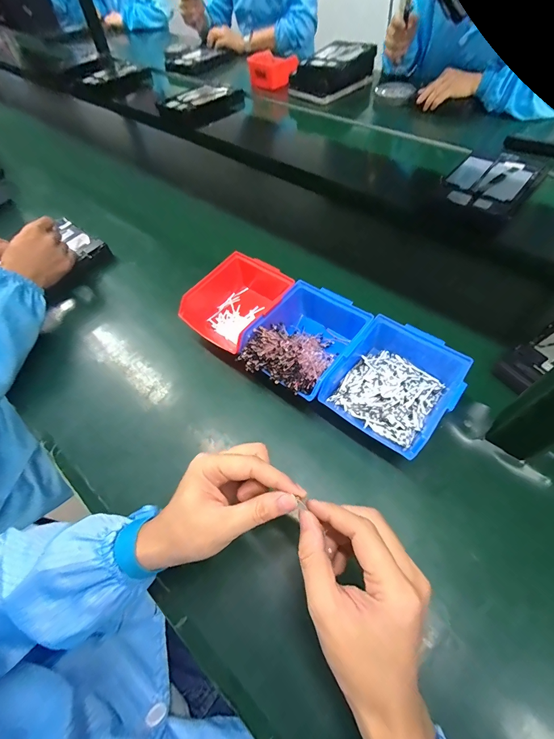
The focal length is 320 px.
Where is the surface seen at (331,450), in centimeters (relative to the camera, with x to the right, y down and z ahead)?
(6.7, 9.9, 38.9)

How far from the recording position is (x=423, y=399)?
38.4cm

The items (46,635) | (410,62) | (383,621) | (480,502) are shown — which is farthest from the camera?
(410,62)

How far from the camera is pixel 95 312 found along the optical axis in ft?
1.78

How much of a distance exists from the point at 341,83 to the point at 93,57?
118.0 centimetres

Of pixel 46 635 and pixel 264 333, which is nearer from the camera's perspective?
pixel 46 635

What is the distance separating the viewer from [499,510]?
342mm

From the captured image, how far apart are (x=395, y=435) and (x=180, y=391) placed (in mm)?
283

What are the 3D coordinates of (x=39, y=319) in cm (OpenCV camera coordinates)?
(-34.5, -7.2, 46.4)

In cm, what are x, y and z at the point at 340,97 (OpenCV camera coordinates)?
(19.4, -83.3, 97.8)

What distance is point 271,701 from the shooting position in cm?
27.0

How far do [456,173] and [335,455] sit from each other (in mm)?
670

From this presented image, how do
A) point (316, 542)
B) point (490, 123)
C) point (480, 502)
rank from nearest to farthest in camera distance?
1. point (316, 542)
2. point (480, 502)
3. point (490, 123)

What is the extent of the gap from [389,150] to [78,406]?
1.21 m

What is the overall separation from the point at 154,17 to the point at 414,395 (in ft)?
7.10

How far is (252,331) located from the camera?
411 mm

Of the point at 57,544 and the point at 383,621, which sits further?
the point at 57,544

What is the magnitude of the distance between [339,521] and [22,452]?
0.60 metres

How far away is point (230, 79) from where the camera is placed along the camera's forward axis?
125.1cm

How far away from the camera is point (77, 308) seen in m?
0.57

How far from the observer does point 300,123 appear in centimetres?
103.5

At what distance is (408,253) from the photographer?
29.71 inches
